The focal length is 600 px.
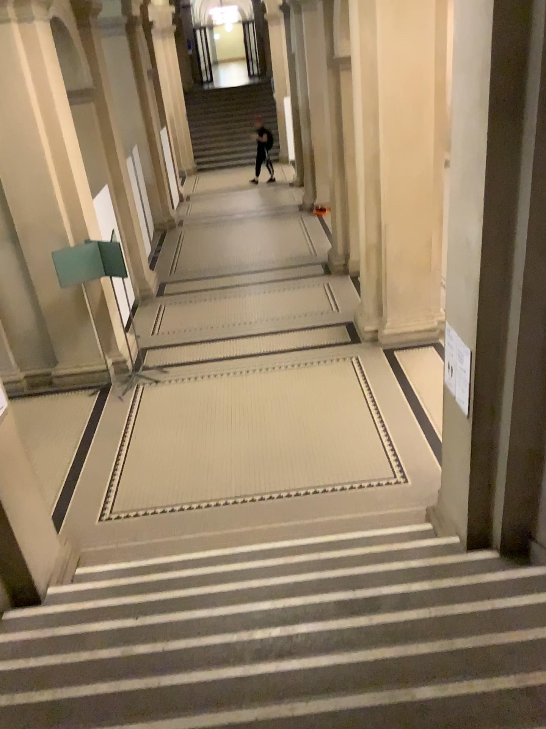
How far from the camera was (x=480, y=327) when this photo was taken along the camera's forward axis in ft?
11.2

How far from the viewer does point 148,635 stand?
3377mm

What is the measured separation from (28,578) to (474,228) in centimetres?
352

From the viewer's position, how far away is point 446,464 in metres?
4.06

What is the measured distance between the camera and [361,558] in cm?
417

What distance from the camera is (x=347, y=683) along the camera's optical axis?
104 inches

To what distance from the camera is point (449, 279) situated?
3.59m

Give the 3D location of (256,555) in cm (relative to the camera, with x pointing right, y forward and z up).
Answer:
(-12, 448, -147)

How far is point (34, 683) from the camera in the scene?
2.94 m

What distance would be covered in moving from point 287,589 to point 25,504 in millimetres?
1780

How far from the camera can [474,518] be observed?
3914mm

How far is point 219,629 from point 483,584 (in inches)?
60.6

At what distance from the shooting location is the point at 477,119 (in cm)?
297

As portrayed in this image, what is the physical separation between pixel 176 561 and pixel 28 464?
1.29 metres

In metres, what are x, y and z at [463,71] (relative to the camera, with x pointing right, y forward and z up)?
(0.93, 2.94, 1.39)

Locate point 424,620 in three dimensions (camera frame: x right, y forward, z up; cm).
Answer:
(78, 310, -135)
